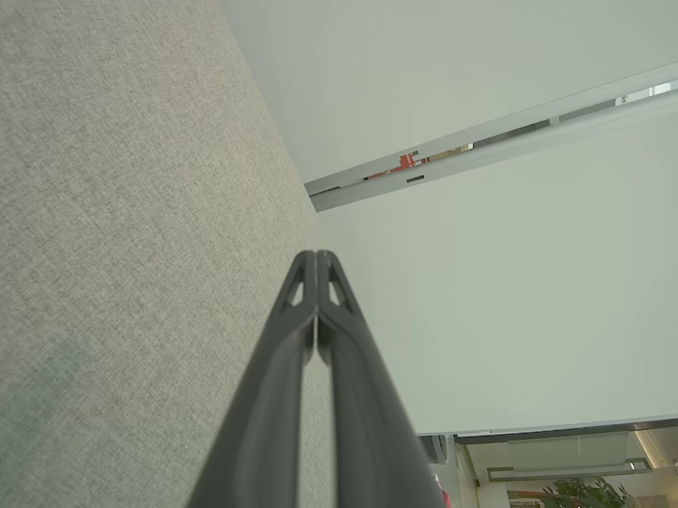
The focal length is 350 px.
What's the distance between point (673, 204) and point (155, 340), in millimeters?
roughly 926mm

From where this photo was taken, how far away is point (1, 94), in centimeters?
Close to 12.0cm.

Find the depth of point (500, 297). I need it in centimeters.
Looks like 88.1cm.

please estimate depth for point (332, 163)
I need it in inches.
Point (332, 163) sits about 28.0in away.

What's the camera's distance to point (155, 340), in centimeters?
About 16.6cm from the camera.

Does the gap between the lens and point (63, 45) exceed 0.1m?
Yes

